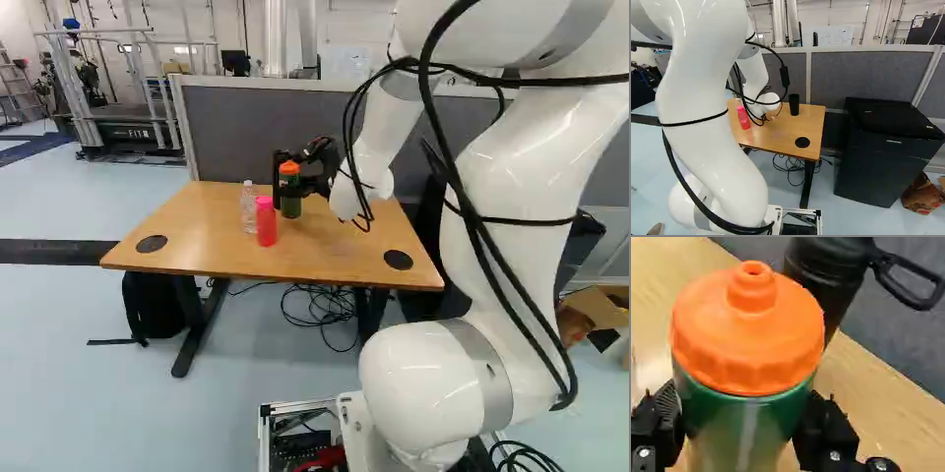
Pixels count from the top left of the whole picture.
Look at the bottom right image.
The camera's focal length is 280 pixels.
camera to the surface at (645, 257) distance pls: The range from the camera to the surface at (645, 257) is 0.543 m.
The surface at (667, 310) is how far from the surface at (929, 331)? The surface at (929, 331) and the surface at (667, 310) sit about 0.419 m from each other.
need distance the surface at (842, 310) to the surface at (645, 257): A string stretched from the surface at (842, 310) to the surface at (645, 257) would measure 0.485 m.
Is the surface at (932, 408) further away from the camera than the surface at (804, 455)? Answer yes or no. yes
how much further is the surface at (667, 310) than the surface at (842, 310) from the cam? From the camera, the surface at (667, 310) is more distant than the surface at (842, 310) by 0.190 m.
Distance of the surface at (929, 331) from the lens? The camera depth at the surface at (929, 331) is 0.457 m.
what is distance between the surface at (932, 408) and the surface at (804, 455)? The surface at (932, 408) and the surface at (804, 455) are 0.366 m apart.
